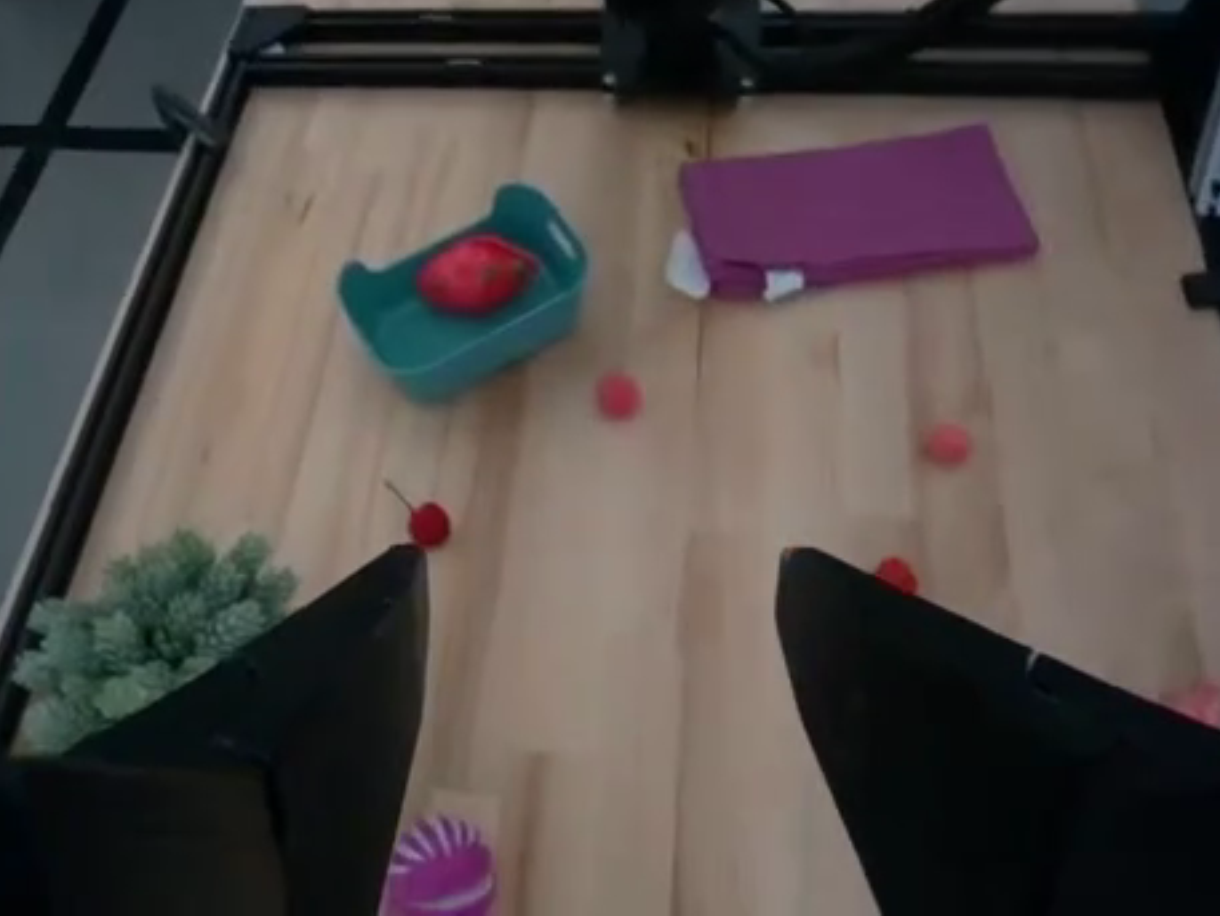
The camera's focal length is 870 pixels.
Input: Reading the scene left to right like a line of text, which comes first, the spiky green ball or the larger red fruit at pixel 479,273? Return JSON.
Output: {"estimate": "the spiky green ball"}
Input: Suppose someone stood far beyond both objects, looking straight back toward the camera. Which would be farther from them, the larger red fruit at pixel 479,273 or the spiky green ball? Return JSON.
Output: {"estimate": "the spiky green ball"}
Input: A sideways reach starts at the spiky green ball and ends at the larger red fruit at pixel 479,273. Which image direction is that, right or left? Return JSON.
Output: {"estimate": "right"}
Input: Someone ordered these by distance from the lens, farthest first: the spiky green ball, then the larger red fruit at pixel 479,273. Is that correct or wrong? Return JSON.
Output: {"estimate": "wrong"}
